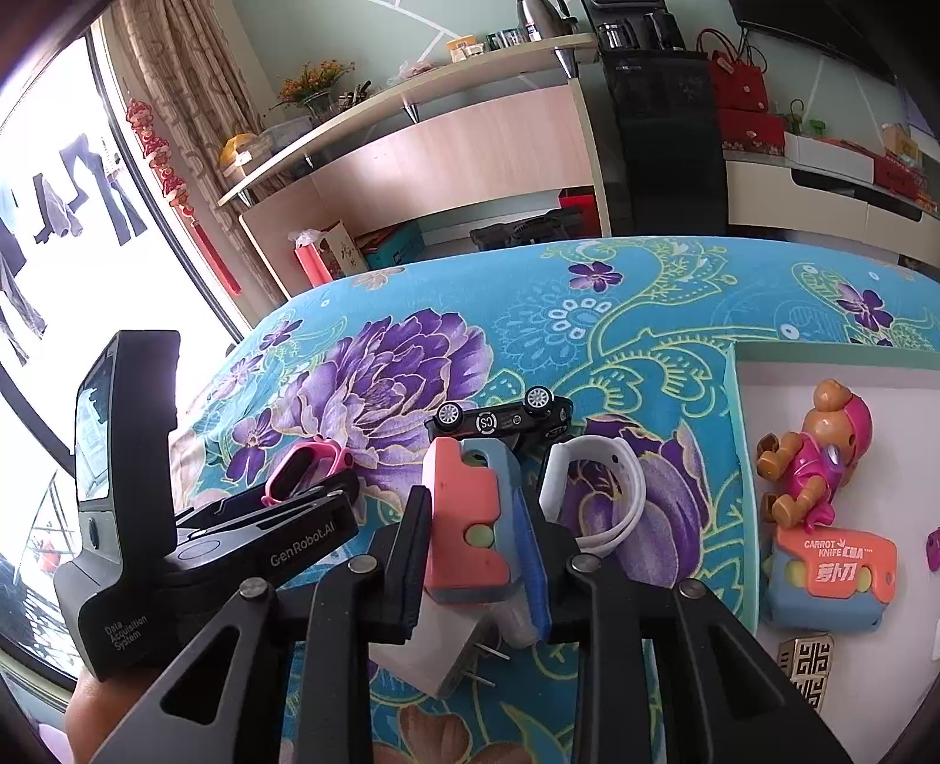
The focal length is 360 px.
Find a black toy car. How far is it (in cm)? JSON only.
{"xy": [540, 417], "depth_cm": 16.1}
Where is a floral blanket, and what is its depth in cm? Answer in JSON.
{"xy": [628, 327], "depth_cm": 21.4}
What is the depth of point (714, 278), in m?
0.21
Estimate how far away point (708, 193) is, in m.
0.79
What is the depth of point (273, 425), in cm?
26.9
